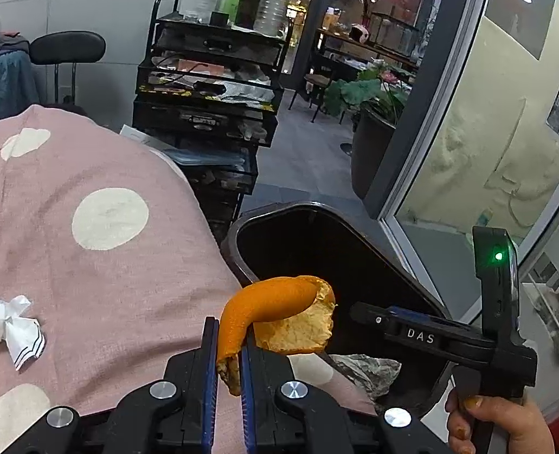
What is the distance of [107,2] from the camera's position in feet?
3.054

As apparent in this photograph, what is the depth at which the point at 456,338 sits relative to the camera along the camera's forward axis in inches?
7.60

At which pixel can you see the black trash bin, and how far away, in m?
(315,235), 0.485 m

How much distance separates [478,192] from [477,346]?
1.956 m

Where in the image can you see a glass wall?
[500, 122]

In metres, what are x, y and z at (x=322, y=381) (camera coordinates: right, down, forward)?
(0.032, 0.102, 0.204)

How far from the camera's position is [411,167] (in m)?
1.596

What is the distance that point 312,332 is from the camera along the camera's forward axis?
0.460 ft

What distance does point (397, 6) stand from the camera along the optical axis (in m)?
3.690

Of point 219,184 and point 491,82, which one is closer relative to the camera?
point 219,184

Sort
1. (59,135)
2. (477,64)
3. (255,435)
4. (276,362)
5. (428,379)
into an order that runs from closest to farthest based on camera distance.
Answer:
(255,435)
(276,362)
(59,135)
(428,379)
(477,64)

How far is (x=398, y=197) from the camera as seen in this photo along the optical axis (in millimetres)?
1694

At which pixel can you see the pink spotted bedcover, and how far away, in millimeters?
[39, 225], 224 millimeters

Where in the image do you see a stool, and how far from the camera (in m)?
(66,51), 0.908 m

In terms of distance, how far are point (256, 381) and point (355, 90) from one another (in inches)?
84.25

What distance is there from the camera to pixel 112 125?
1241 millimetres

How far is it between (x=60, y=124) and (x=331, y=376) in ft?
1.294

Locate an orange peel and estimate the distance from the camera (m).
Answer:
[277,309], 0.127 m

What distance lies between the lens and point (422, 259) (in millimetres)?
1535

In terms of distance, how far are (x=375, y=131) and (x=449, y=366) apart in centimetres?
183.4

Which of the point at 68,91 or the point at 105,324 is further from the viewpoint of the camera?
the point at 68,91

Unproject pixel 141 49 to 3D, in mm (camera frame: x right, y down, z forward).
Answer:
(-508, -707, 1085)
